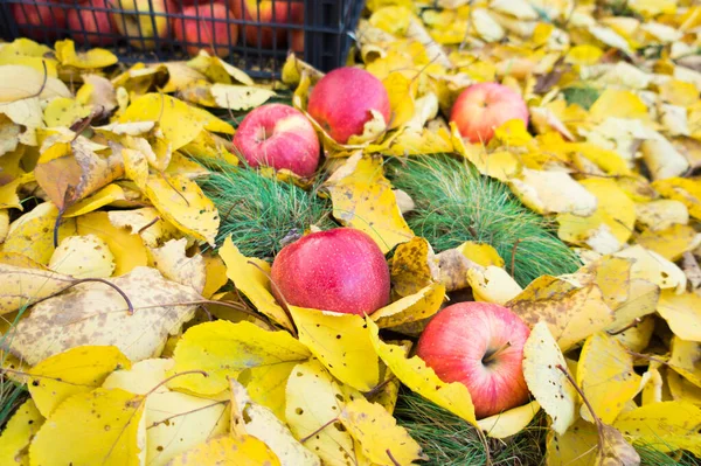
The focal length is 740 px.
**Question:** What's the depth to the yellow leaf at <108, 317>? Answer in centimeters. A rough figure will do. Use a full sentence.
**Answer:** The yellow leaf at <108, 317> has a depth from the camera of 41 cm.

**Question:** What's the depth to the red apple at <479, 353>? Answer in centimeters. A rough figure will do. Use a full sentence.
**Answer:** The red apple at <479, 353> has a depth from the camera of 43 cm.

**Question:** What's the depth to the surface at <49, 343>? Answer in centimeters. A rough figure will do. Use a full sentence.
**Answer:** The surface at <49, 343> has a depth from the camera of 40 cm.

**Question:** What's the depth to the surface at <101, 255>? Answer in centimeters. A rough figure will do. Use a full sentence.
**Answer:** The surface at <101, 255> has a depth from the camera of 46 cm.

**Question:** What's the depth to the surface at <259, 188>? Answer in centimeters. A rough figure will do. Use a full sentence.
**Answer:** The surface at <259, 188> has a depth from the camera of 53 cm.

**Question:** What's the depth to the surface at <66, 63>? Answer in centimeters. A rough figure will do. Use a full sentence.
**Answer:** The surface at <66, 63> has a depth from the camera of 63 cm.

